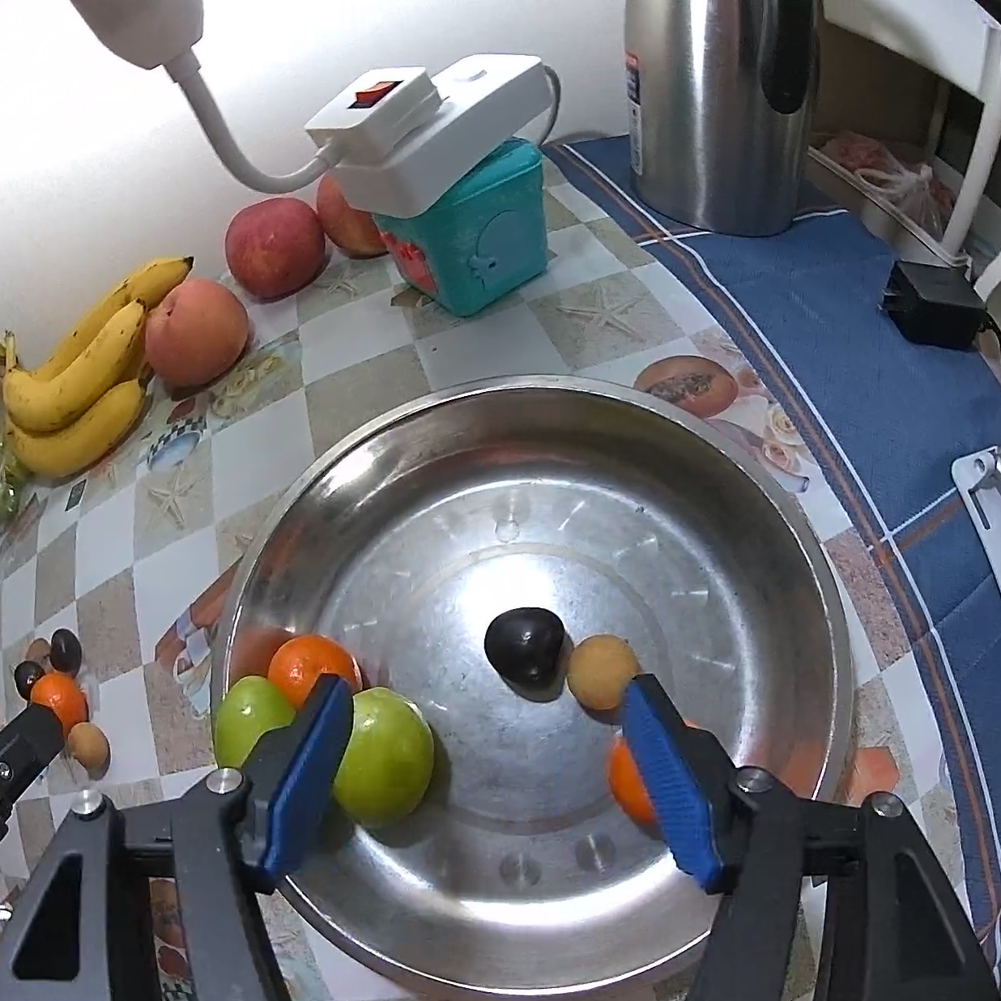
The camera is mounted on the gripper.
how wide would u say the black fruit at (524, 639) is
Give it in cm. Tell me briefly. Maybe 2.8 cm.
The steel bowl at (582, 500) and the black fruit at (524, 639): which one is nearer to the camera? Tell me briefly. I'd say the black fruit.
What is the Euclidean distance between the teal box at (479, 240) and the black fruit at (524, 639) (cm)? Tell me briefly. I'd say 18.9 cm.
